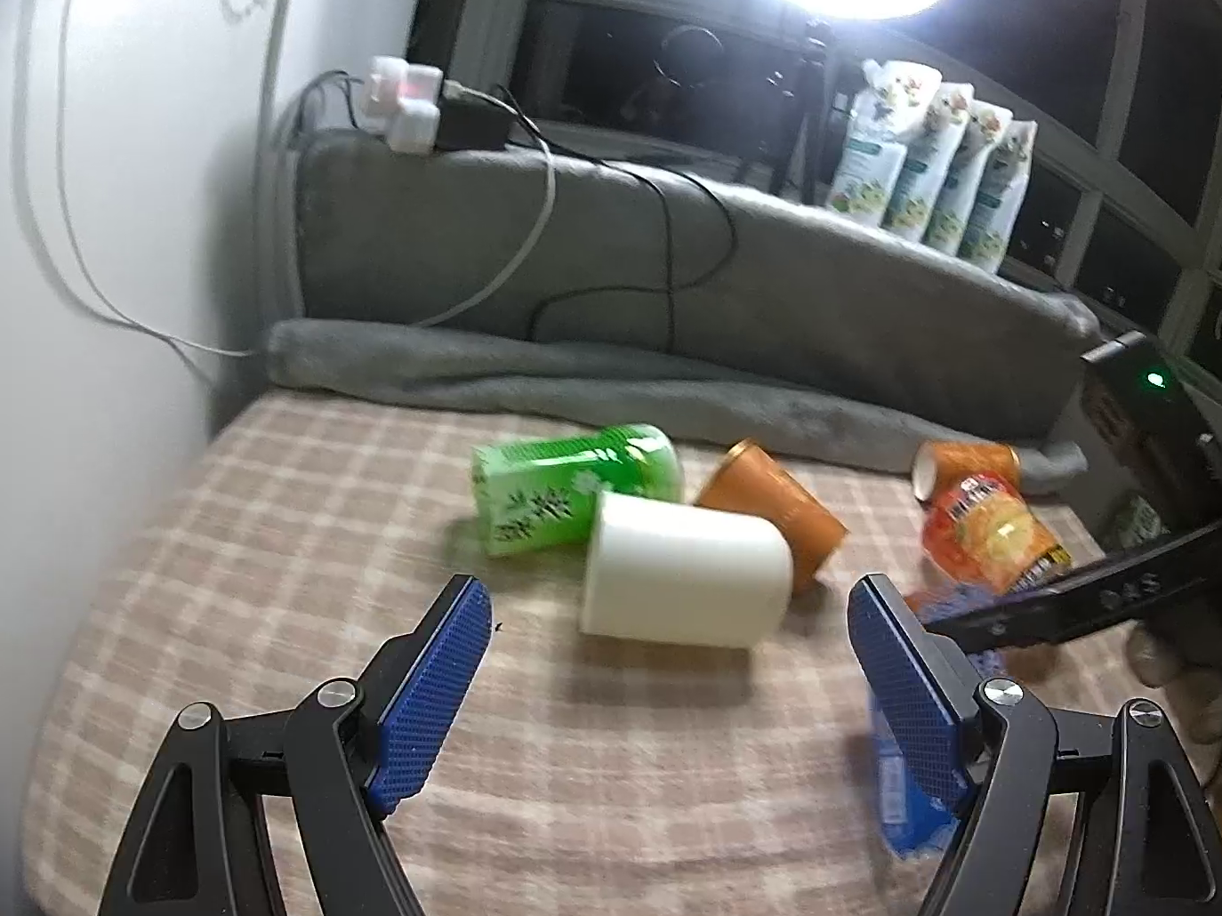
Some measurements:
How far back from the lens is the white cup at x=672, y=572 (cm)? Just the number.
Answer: 24.1
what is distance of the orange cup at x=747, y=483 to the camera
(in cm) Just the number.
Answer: 31.5
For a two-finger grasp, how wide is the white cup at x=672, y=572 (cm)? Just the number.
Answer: 6.6
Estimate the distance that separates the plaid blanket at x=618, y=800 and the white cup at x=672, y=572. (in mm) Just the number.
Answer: 106
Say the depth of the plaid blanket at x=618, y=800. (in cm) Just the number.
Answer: 19.3
